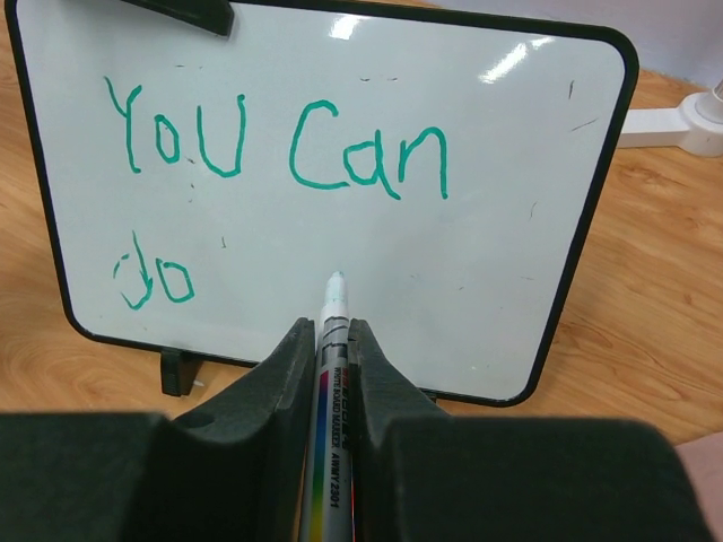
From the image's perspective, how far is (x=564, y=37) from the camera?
8.09 inches

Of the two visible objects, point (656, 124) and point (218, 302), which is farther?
point (656, 124)

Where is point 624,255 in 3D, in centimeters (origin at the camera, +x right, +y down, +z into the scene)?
(20.7, -1.2, 38.3)

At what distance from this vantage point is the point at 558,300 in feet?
0.861

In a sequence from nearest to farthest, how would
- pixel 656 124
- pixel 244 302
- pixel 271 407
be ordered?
pixel 271 407, pixel 244 302, pixel 656 124

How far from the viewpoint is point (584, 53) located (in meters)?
0.207

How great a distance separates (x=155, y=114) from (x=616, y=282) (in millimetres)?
337

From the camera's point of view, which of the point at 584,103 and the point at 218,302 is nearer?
the point at 584,103

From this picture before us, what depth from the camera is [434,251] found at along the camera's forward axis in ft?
0.865

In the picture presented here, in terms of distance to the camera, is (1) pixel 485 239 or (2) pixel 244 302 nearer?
(1) pixel 485 239

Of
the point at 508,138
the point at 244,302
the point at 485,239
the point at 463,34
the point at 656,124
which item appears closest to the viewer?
the point at 463,34

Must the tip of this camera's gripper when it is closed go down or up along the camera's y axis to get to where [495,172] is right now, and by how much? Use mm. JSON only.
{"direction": "up", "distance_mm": 67}

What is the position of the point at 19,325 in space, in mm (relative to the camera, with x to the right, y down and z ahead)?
(-251, 40, 349)

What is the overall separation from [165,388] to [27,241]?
0.195 m

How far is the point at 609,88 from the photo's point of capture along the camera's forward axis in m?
0.212

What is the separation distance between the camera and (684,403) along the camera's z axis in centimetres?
32.3

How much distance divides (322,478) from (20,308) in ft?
1.177

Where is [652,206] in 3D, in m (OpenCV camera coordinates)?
(0.245, -0.055, 0.410)

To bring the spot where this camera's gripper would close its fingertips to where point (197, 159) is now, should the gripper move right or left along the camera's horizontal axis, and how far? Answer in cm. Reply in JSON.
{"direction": "left", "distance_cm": 8.0}

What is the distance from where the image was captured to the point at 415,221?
257mm

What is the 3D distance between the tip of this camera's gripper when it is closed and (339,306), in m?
0.014

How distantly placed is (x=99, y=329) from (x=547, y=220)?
0.277 metres

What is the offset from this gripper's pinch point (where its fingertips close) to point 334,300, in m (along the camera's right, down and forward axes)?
(-0.001, -0.008, 0.019)

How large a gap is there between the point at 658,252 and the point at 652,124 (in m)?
0.129

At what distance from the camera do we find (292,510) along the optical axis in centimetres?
8.7

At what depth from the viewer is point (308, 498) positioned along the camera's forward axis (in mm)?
94

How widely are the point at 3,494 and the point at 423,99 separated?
226 millimetres
